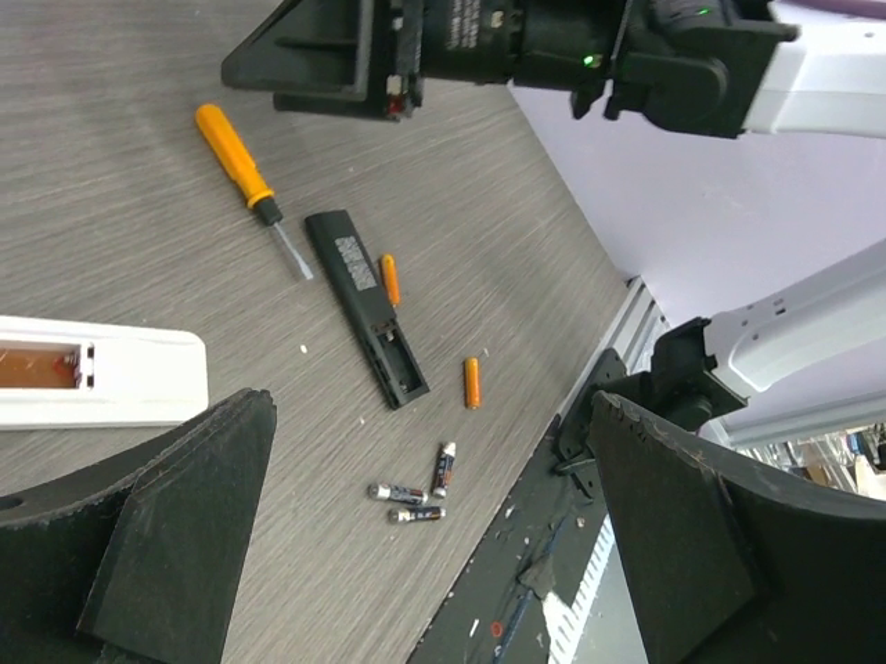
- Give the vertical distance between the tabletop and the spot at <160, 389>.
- 2cm
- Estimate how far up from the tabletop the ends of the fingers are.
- 19cm
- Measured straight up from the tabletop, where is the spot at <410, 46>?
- 15cm
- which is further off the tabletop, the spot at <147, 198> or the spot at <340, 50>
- the spot at <340, 50>
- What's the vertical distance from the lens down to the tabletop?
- 29cm
